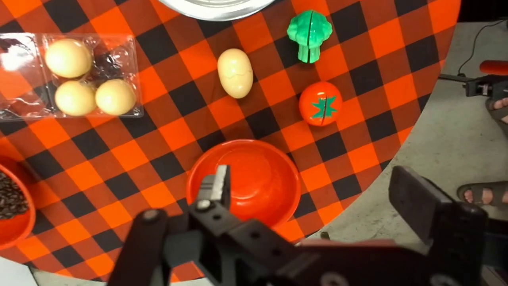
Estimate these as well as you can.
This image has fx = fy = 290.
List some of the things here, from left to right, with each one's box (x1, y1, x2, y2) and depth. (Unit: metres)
1. clear plastic egg carton: [0, 33, 144, 122]; 0.391 m
2. red bowl: [0, 157, 35, 250]; 0.457 m
3. red bowl: [187, 139, 301, 227]; 0.469 m
4. green toy broccoli: [287, 10, 332, 63]; 0.340 m
5. toy tomato: [299, 81, 343, 126]; 0.384 m
6. sandal: [457, 181, 508, 207]; 1.454 m

